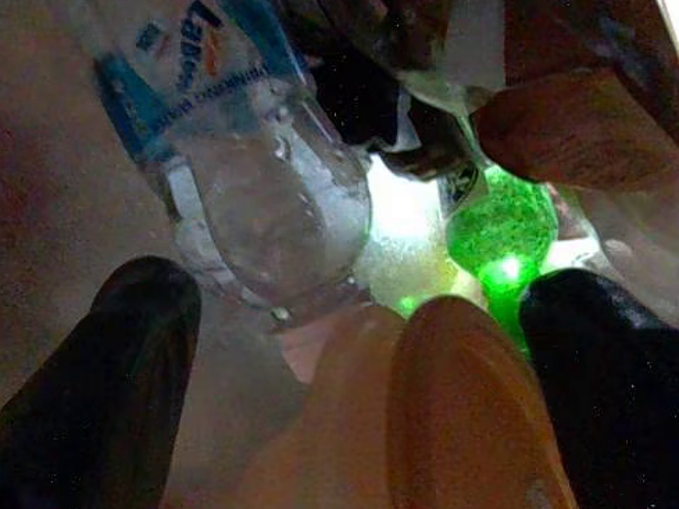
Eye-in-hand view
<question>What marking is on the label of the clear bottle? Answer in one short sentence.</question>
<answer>The blue and white label has dark lettering and a small orange mark.</answer>
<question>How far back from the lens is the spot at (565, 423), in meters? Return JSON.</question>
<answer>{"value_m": 0.085}</answer>
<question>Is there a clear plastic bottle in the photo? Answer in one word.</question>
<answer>Yes</answer>
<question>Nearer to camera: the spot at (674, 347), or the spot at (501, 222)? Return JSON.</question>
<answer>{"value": "spot at (674, 347)"}</answer>
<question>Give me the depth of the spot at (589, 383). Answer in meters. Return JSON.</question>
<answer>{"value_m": 0.078}</answer>
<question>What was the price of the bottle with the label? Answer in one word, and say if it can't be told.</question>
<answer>Unknown</answer>
